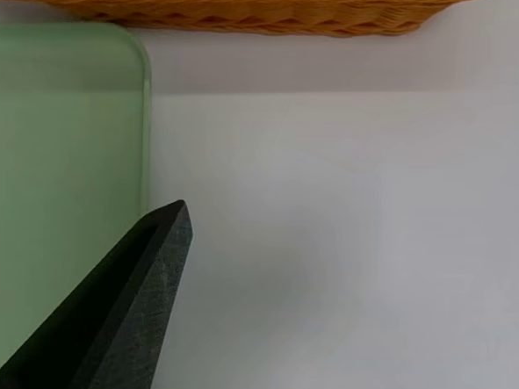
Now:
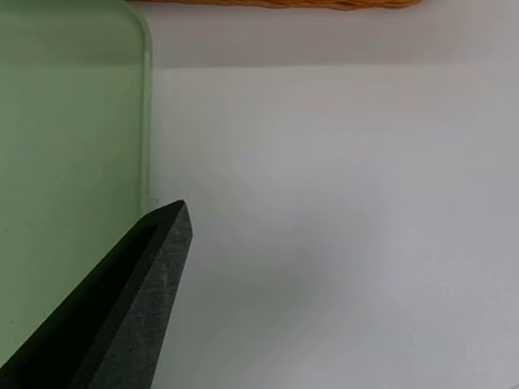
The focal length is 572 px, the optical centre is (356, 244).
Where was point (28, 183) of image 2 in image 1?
[28, 211]
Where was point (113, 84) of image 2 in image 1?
[113, 112]
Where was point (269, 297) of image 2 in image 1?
[267, 324]
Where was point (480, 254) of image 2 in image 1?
[476, 281]
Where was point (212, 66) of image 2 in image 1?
[211, 93]
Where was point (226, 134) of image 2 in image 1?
[224, 162]
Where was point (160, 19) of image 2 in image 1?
[159, 46]
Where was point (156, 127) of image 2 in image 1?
[156, 155]
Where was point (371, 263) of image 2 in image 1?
[369, 291]
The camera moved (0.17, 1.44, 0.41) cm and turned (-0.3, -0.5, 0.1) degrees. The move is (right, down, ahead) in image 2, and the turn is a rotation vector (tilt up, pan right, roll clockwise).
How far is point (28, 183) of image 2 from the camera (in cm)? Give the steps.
Match in image 1: (28, 211)
Lens distortion: small
Without the rotation = (28, 211) rotated by (0.3, 0.5, -0.1) degrees = (34, 209)
Shift in y = 209 − 183 = 26 px
Pixels from centre = 209 − 244 = -35 px
Depth = (focal length × move down − pixels from centre × move ahead) / shift = (572 × 1.44 − (-35) × 0.41) / 26 = (823.68 − (-14.35)) / 26 = 838.03 / 26 = 32.2 cm
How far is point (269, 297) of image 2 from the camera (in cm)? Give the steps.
Match in image 1: (267, 324)
Lens distortion: small
Without the rotation = (267, 324) rotated by (0.3, 0.5, -0.1) degrees = (272, 321)
Shift in y = 321 − 297 = 24 px
Pixels from centre = 321 − 244 = 77 px
Depth = (focal length × move down − pixels from centre × move ahead) / shift = (572 × 1.44 − 77 × 0.41) / 24 = (823.68 − 31.57) / 24 = 792.11 / 24 = 33.0 cm
